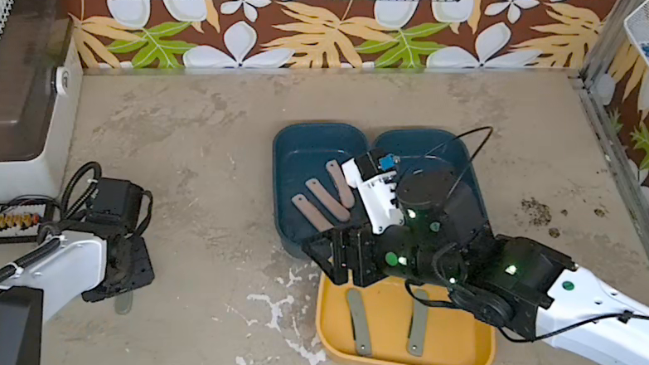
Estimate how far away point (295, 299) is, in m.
0.928
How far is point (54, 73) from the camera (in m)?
1.004
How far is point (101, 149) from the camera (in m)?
1.114
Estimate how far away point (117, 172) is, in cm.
107.1
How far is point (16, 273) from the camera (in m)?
0.522
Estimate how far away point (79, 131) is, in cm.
113.4
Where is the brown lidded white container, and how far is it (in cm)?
(8, 123), 87.8 cm
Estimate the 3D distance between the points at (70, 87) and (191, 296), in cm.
41.3
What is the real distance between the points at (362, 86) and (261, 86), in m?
0.203
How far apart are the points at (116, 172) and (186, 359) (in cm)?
35.9
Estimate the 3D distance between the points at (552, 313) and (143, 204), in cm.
51.1
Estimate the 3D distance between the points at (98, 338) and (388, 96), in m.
0.689
